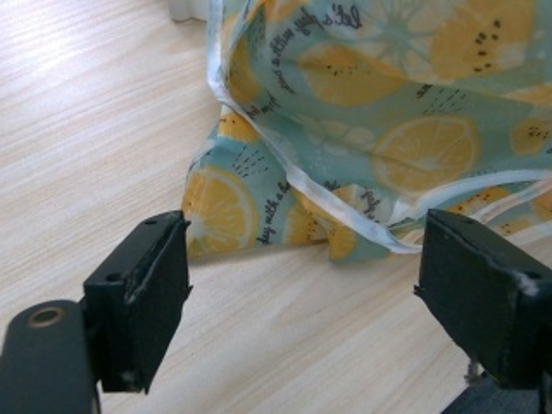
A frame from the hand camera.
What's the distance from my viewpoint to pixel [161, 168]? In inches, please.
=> 7.4in
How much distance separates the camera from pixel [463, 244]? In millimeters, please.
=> 82mm
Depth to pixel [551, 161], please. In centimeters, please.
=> 18.5cm
